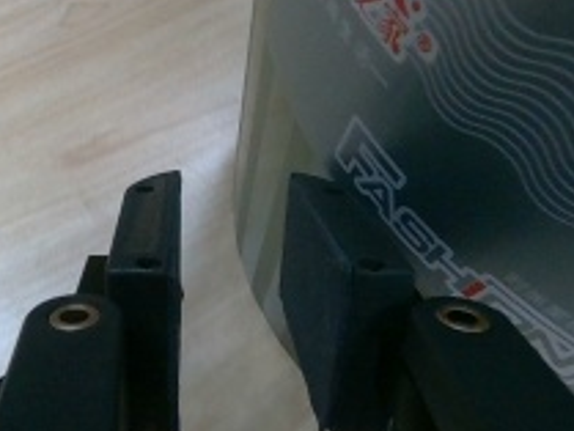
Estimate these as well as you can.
Query: Depth of the printed bin wall @ 531,124 from the viewer? A rough figure will do.
Result: 3 inches
Query: distance from camera to the spot at 556,127? A rough figure will do.
Result: 3 inches
Query: The spot at 542,404 or the spot at 179,37, farther from camera?
Result: the spot at 179,37
Query: Can you tell how far the spot at 276,215 is from the camera? A rough figure will do.
Result: 6 inches
Query: Which is the more distant of the spot at 276,207 and the spot at 303,138?
Result: the spot at 276,207
Query: how far is it the printed bin wall @ 531,124 to the spot at 276,215
A rough figure will do.
Result: 3 inches
Query: depth from camera for the spot at 284,75
A rough figure will do.
Result: 4 inches
Query: If you measured straight from the spot at 179,37 to the spot at 542,404 with a ruler, what would you get? A rough figure will do.
Result: 7 inches
